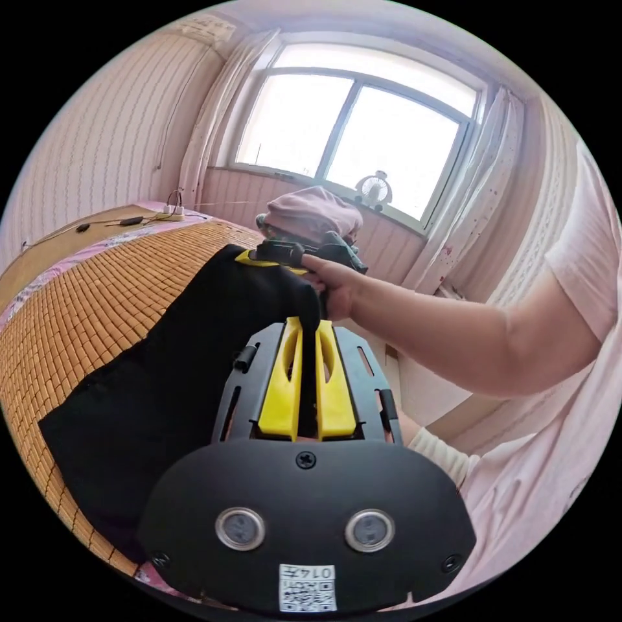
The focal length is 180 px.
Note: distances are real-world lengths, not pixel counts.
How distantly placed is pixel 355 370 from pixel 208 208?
2082 millimetres

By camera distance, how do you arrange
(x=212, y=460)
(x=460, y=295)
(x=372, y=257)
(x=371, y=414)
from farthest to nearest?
(x=372, y=257)
(x=460, y=295)
(x=371, y=414)
(x=212, y=460)

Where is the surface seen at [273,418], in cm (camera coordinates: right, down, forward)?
(-1.5, 3.9, 6.3)

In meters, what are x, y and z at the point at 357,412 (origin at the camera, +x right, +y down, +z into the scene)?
(0.017, 0.038, 0.065)

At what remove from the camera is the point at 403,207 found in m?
1.178

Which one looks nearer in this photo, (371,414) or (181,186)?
(371,414)

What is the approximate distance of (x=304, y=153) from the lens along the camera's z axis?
1200 mm

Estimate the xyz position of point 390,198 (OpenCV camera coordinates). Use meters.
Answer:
(0.578, -0.893, 1.143)

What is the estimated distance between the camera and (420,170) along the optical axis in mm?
1003

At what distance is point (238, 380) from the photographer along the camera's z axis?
0.075m

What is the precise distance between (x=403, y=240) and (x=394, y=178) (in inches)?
19.99

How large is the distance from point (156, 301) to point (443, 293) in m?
1.459

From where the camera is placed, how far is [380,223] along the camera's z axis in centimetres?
124.6

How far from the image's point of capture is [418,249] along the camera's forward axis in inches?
49.31

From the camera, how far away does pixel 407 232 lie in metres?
1.222

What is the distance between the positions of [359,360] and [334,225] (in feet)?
1.651

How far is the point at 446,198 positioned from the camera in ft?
3.355

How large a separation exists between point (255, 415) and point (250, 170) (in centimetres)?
190.8

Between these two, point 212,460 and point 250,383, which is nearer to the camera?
point 212,460

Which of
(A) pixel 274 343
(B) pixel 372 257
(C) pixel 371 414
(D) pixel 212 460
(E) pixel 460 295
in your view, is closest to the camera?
(D) pixel 212 460

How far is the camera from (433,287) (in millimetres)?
1115

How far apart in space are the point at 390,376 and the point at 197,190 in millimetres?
2208

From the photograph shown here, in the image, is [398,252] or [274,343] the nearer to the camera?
[274,343]
